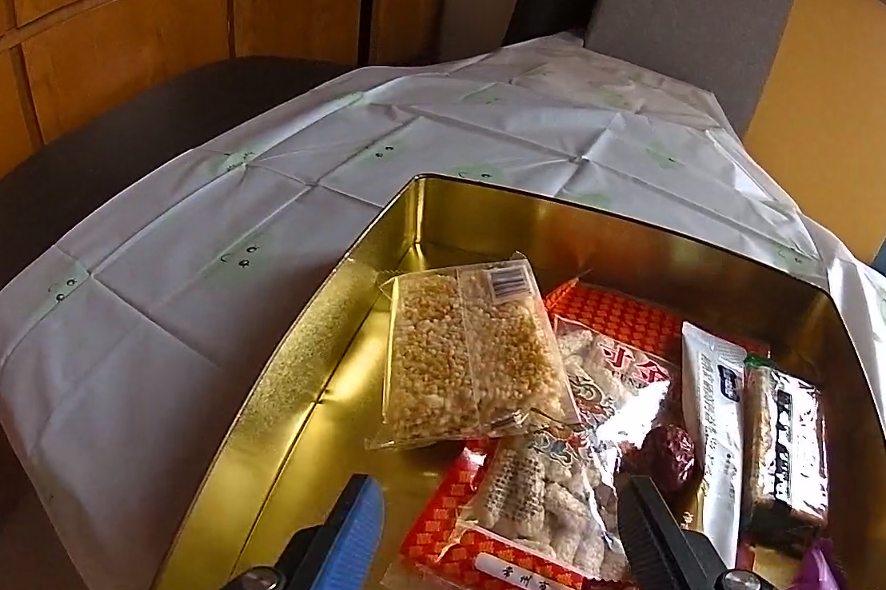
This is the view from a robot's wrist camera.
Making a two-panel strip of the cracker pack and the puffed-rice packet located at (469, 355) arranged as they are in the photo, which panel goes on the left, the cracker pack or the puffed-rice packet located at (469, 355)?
the puffed-rice packet
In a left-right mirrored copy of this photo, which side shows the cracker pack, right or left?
left
